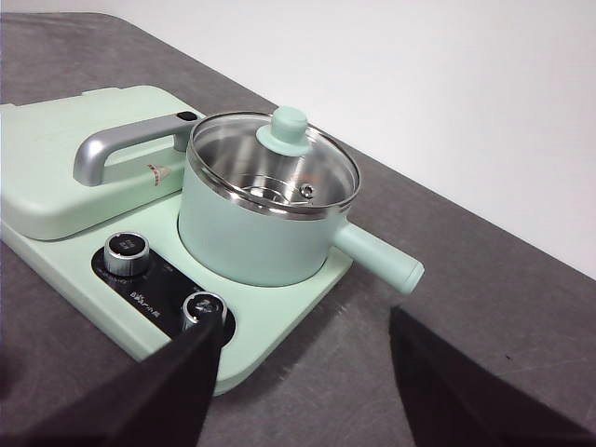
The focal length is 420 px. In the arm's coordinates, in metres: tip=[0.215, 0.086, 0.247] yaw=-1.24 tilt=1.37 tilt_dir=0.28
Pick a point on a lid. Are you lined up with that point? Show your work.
Lid: at (274, 163)
Spot straight below the gripper: below the picture
Error right in the picture ~ -0.011 m
Error up in the picture ~ 0.273 m
Picture right, in the arm's axes = (cos(yaw), sin(yaw)) = (cos(-1.24), sin(-1.24)) = (0.325, -0.946)
Picture up, in the arm's axes = (-sin(yaw), cos(yaw)) = (0.946, 0.325)
Move = error right * picture right + error up * picture up = -0.011 * (0.325, -0.946) + 0.273 * (0.946, 0.325) = (0.255, 0.099) m
New position = tip + move = (0.215, 0.086) + (0.255, 0.099) = (0.470, 0.185) m
Distance to move = sqrt(0.255**2 + 0.099**2) = 0.274 m
Lined up (within 0.02 m)? 0.274 >= 0.02, so no
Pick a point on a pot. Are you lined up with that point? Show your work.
Pot: at (272, 185)
Spot straight below the gripper: below the picture
Error right in the picture ~ -0.006 m
Error up in the picture ~ 0.287 m
Picture right, in the arm's axes = (cos(yaw), sin(yaw)) = (cos(-1.24), sin(-1.24)) = (0.325, -0.946)
Picture up, in the arm's axes = (-sin(yaw), cos(yaw)) = (0.946, 0.325)
Move = error right * picture right + error up * picture up = -0.006 * (0.325, -0.946) + 0.287 * (0.946, 0.325) = (0.270, 0.099) m
New position = tip + move = (0.215, 0.086) + (0.270, 0.099) = (0.485, 0.185) m
Distance to move = sqrt(0.270**2 + 0.099**2) = 0.288 m
Lined up (within 0.02 m)? 0.288 >= 0.02, so no
